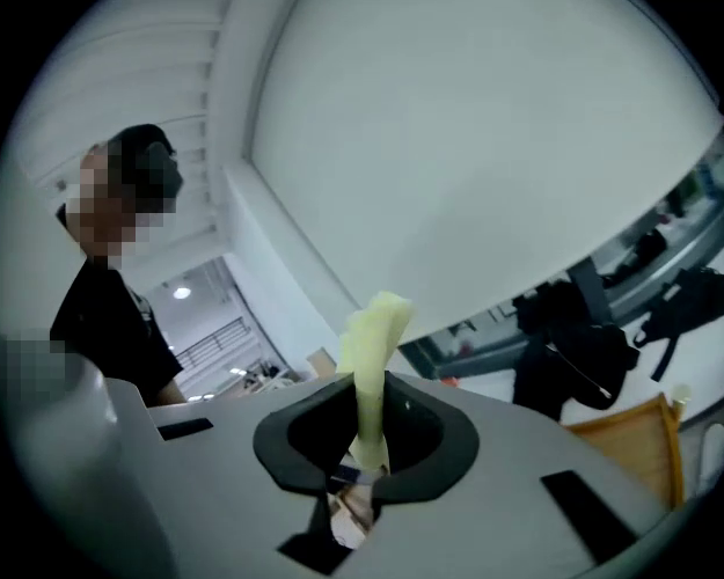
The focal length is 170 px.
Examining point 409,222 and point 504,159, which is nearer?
point 504,159

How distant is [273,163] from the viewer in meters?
0.954

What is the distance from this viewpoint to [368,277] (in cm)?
83.1

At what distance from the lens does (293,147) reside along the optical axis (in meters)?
0.770

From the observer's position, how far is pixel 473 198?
401 mm

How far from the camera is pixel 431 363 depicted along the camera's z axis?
1.024 meters

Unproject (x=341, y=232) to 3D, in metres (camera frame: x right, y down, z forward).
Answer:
(-0.101, -0.276, 0.821)

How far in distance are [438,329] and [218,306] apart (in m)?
8.144

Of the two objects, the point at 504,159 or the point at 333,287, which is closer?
the point at 504,159

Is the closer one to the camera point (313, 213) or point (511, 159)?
point (511, 159)

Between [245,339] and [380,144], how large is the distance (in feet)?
25.176

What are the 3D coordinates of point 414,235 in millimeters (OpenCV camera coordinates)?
(181, -188, 581)

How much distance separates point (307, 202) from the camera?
89.3cm

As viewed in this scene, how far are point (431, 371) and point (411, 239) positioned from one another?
841 mm

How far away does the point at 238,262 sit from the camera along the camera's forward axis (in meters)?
1.958

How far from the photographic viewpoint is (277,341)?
2.391 metres

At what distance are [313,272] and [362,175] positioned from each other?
0.573 metres
